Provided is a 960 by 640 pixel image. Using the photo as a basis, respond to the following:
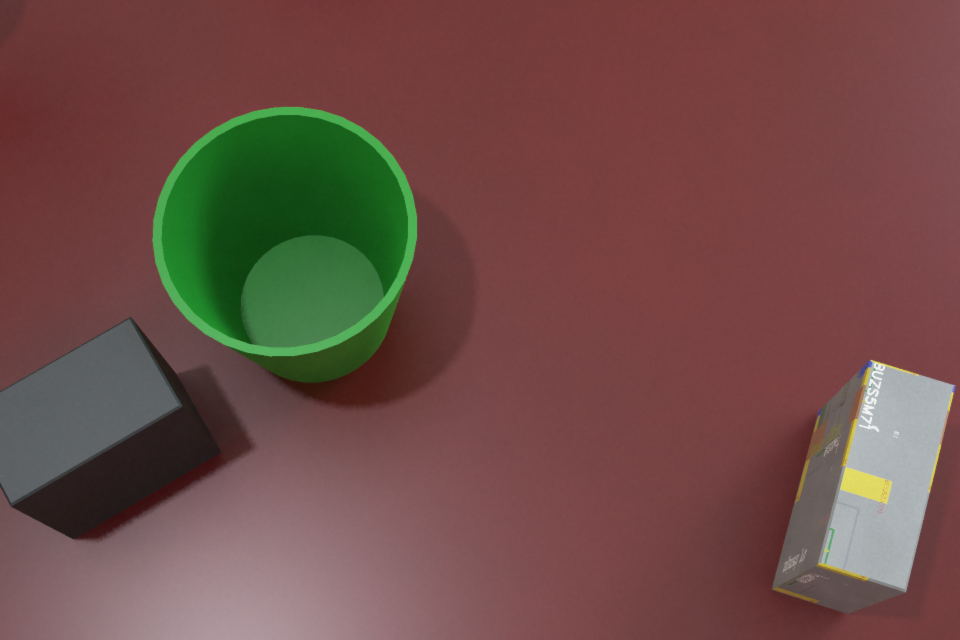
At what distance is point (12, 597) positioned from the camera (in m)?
0.563

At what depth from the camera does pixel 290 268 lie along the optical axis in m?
0.594

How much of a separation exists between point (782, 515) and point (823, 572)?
7.5 cm

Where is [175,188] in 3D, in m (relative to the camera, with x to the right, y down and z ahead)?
(-0.104, -0.045, 0.512)

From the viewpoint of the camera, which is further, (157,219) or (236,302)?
(236,302)

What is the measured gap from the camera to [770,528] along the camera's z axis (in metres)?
0.570

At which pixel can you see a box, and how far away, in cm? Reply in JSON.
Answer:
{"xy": [97, 432], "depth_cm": 49.7}

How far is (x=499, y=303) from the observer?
595 mm

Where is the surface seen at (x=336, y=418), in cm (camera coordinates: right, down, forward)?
(-5.6, 3.8, 58.2)

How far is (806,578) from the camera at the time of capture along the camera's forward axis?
1.698 feet

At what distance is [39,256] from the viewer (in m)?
0.600

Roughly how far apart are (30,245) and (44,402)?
12.1 centimetres

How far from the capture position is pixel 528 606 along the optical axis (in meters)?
0.562

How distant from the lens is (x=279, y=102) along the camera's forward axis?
61.8 centimetres

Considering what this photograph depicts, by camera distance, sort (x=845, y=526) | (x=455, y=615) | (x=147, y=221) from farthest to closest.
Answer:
(x=147, y=221), (x=455, y=615), (x=845, y=526)

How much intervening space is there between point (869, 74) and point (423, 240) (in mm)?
198

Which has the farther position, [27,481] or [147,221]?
[147,221]

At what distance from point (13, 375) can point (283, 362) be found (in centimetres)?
13.7
